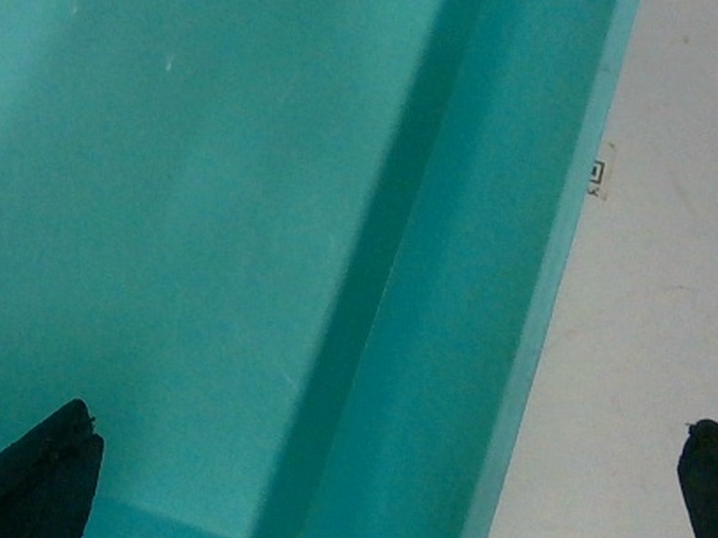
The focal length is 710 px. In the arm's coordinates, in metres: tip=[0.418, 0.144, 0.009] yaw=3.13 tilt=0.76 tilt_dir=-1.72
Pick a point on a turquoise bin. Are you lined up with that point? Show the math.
Turquoise bin: pixel (194, 131)
Going straight down, the gripper lands at: (312, 423)
Error right in the picture: about -0.039 m
Error up in the picture: about 0.088 m
Picture right, in the arm's axes = (cos(yaw), sin(yaw)) = (cos(3.13), sin(3.13)) = (-1.000, 0.012)
Picture up, in the arm's axes = (-sin(yaw), cos(yaw)) = (-0.012, -1.000)
Move = error right * picture right + error up * picture up = -0.039 * (-1.000, 0.012) + 0.088 * (-0.012, -1.000) = (0.038, -0.088) m
Goal = tip + move = (0.418, 0.144) + (0.038, -0.088) = (0.456, 0.056) m
Length of the move = sqrt(0.038^2 + (-0.088)^2) = 0.096 m
Lined up (within 0.02 m)? 0.096 >= 0.02, so no
